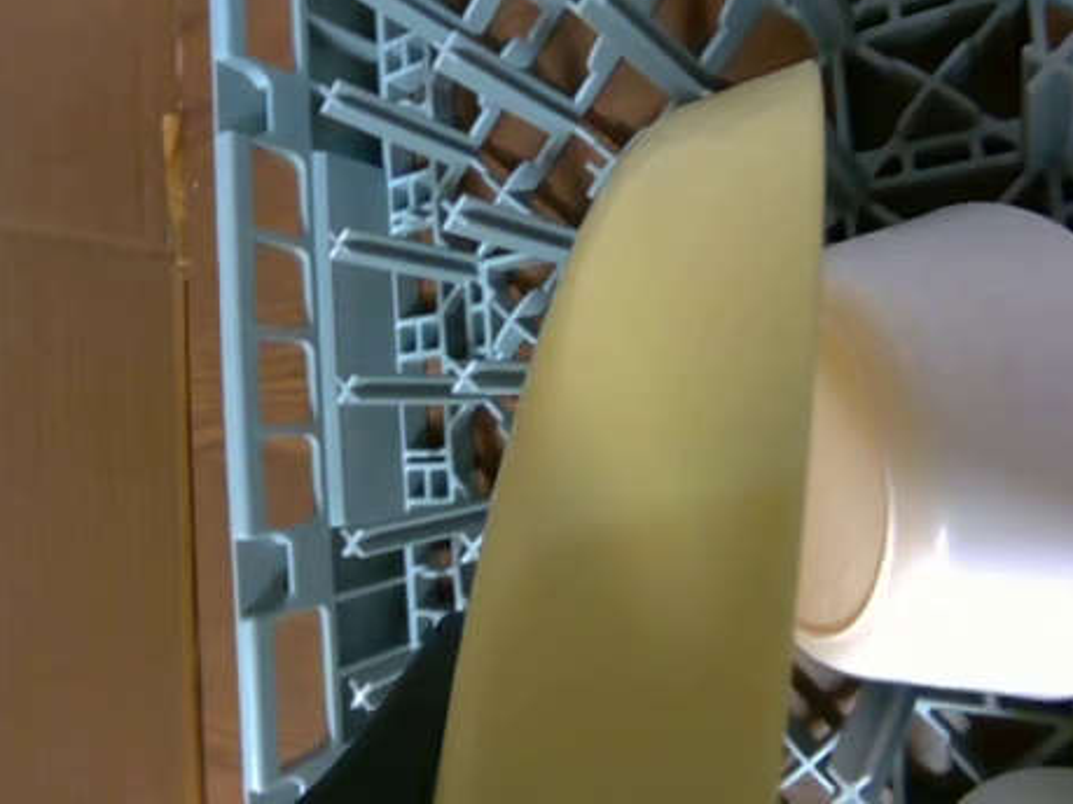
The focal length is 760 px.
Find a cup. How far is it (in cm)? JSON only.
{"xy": [1004, 496], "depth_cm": 13.4}
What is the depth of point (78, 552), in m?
0.422
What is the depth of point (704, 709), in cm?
5.8
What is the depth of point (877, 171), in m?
0.242
